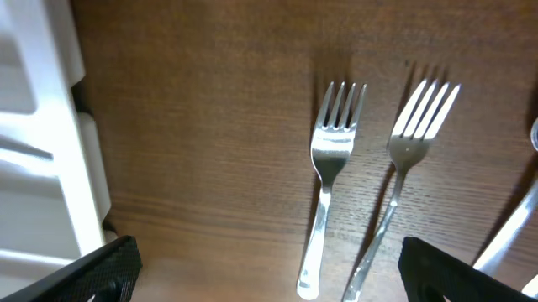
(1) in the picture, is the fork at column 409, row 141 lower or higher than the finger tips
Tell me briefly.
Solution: In the picture, the fork at column 409, row 141 appears higher than the finger tips.
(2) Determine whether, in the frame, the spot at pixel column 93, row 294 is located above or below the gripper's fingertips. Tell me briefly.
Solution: The spot at pixel column 93, row 294 appears below the gripper's fingertips in the frame.
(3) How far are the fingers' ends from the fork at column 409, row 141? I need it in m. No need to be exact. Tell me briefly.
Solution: The fork at column 409, row 141 is 0.12 m away.
